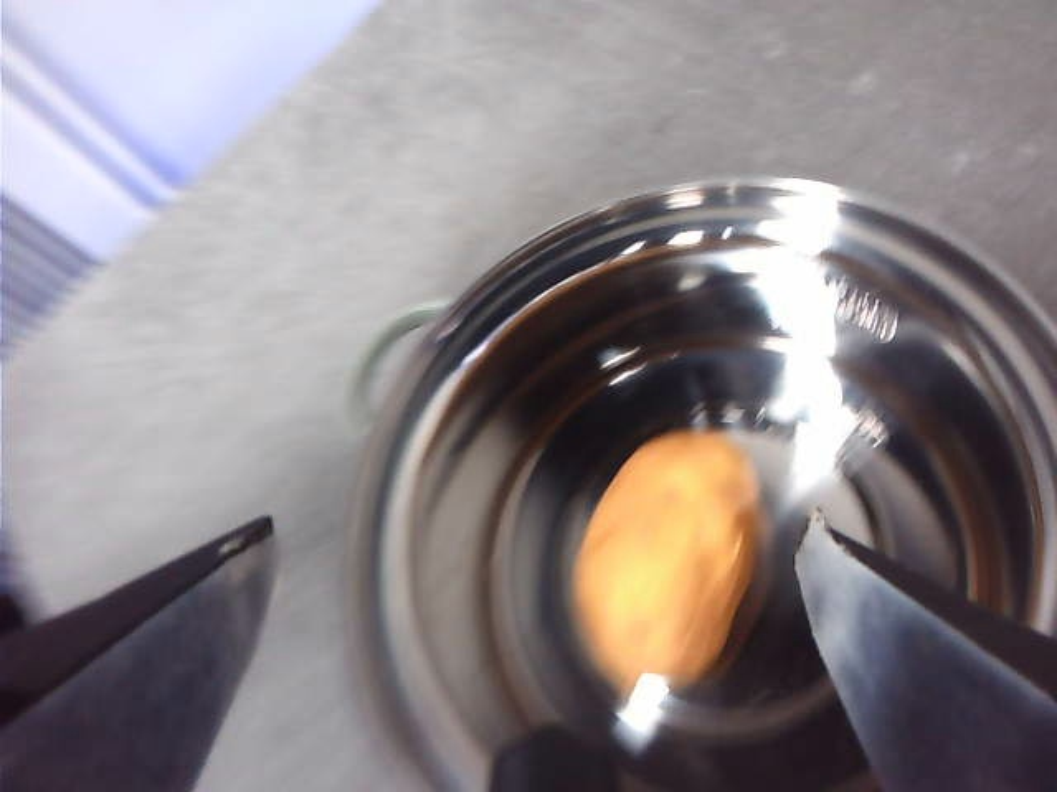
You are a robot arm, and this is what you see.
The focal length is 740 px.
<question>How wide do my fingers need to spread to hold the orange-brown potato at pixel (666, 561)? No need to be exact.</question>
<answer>~0.06 meters</answer>
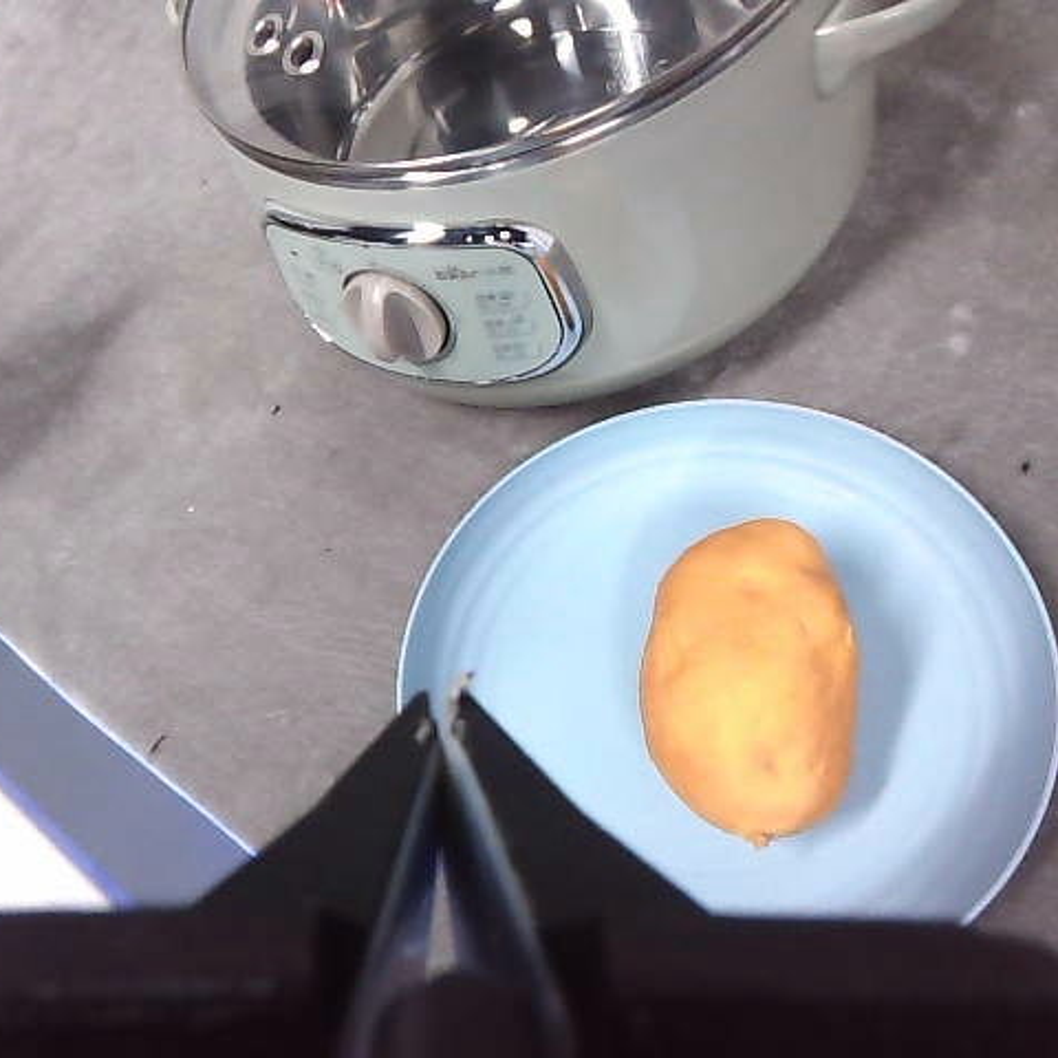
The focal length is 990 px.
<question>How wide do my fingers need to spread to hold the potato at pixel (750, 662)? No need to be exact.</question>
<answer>~0.06 meters</answer>
